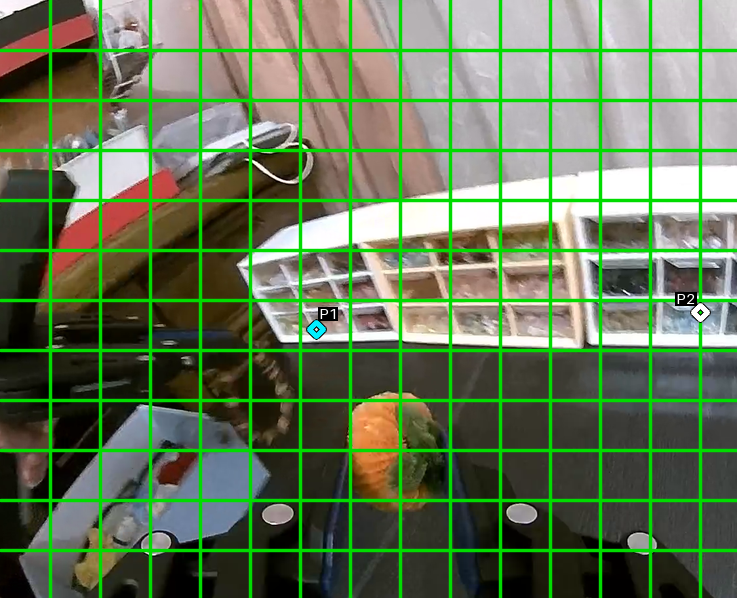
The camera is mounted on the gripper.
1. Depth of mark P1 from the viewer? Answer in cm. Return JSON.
{"value_cm": 47.4}
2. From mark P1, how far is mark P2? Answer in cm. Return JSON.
{"value_cm": 39.7}
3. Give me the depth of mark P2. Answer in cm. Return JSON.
{"value_cm": 22.9}
